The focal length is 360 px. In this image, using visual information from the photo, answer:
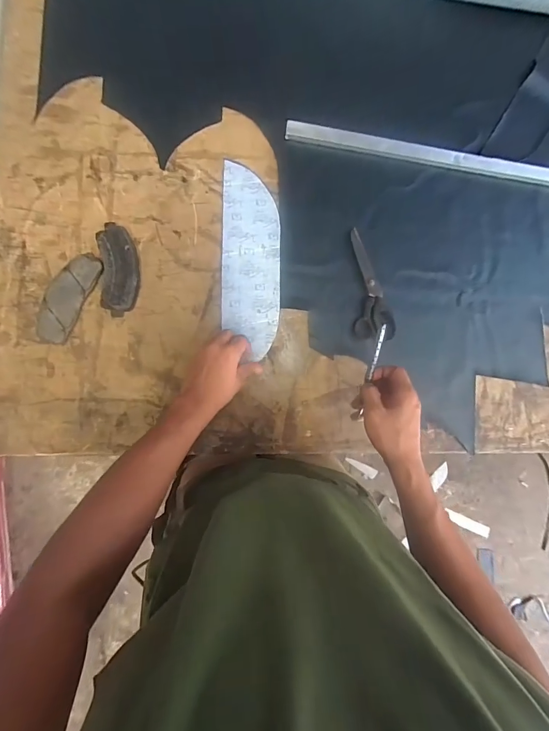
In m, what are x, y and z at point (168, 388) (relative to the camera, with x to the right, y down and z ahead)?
(-0.168, 0.036, 0.572)

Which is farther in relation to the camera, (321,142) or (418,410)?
(321,142)

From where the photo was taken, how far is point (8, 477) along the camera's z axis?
4.399 ft

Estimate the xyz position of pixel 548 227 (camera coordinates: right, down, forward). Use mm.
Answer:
(520, -263, 689)

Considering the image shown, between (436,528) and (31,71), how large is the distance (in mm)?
892

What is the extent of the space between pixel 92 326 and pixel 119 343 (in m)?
0.047

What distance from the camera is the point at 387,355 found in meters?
0.619

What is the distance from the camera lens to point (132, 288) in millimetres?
564

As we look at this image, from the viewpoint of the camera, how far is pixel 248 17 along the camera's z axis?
1.938 ft

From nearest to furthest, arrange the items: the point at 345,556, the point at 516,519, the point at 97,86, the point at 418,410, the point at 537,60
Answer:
the point at 345,556, the point at 418,410, the point at 97,86, the point at 537,60, the point at 516,519

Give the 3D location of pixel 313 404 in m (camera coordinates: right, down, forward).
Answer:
(0.063, 0.064, 0.595)

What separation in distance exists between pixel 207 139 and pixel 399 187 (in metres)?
0.344

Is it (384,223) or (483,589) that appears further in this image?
(384,223)

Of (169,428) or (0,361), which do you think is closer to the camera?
(169,428)

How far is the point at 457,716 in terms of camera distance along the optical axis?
0.178 m

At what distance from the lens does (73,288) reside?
547 millimetres

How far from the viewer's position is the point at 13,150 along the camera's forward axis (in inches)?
22.43

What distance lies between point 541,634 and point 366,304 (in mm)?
1819

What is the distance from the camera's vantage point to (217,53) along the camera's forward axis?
23.41 inches

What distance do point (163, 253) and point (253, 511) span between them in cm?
42.9

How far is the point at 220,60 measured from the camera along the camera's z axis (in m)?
0.601

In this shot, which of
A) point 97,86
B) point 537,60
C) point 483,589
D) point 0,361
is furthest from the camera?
point 537,60

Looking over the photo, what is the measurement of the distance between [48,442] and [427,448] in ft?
1.977
